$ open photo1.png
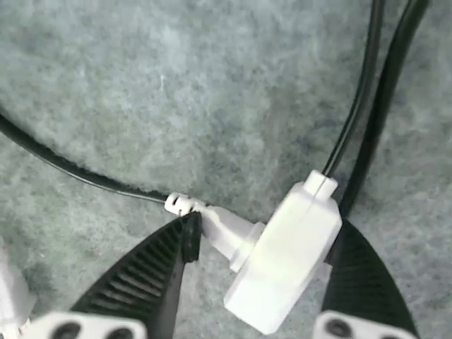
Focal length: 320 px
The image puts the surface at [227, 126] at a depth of 11.4 centimeters.
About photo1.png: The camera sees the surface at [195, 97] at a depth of 11.0 centimeters.
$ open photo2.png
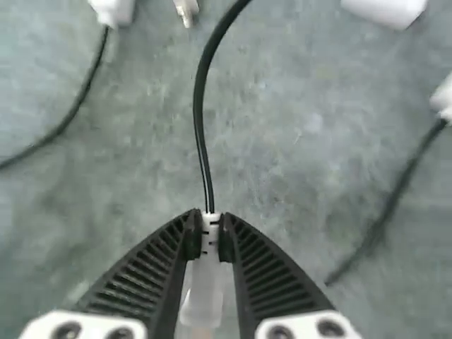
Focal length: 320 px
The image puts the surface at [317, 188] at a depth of 20.8 centimeters.
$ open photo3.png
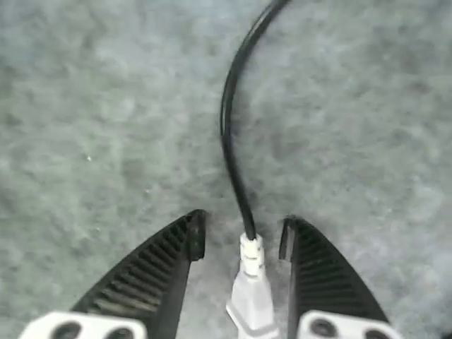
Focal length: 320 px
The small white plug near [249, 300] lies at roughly 12.7 centimeters from the camera.
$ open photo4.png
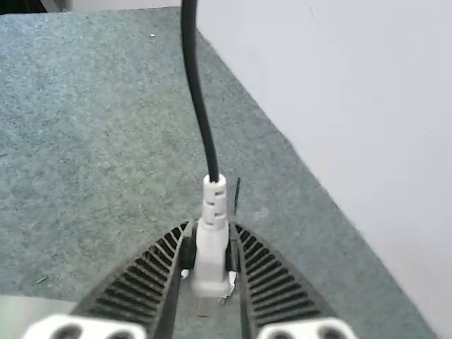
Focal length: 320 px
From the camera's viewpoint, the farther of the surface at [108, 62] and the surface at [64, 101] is the surface at [108, 62].
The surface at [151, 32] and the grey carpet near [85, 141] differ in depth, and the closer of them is the grey carpet near [85, 141].
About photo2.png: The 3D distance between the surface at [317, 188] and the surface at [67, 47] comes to 20.1 centimeters.
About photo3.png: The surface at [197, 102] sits 10.7 centimeters from the camera.
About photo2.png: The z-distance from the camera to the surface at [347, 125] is 21.4 centimeters.
